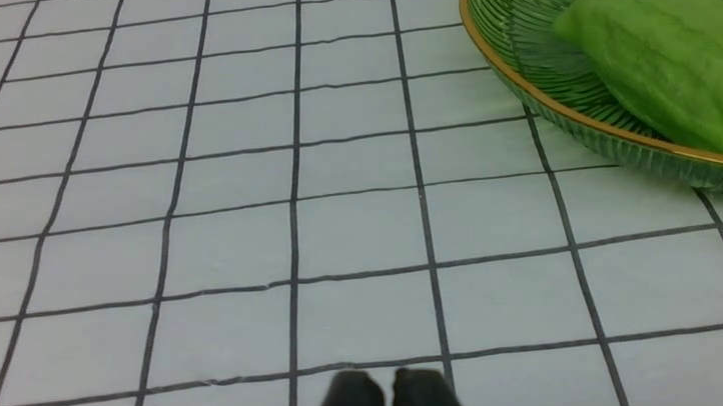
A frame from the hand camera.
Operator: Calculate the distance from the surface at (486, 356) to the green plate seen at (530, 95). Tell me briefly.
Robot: About 0.096 metres apart.
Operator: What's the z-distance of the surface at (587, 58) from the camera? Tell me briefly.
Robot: 0.390 metres or so.
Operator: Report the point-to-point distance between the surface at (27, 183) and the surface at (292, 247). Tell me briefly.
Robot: Around 0.125 metres.
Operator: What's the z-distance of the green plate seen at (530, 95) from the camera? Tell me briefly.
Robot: Estimated at 0.317 metres.
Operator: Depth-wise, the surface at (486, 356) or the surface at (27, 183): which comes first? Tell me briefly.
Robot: That would be the surface at (486, 356).
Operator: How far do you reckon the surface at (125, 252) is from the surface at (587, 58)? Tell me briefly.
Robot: About 0.209 metres, straight-line.
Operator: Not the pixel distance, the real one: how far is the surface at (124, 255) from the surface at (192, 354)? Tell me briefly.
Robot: Close to 0.060 metres.
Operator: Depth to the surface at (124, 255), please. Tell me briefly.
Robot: 0.334 metres or so.
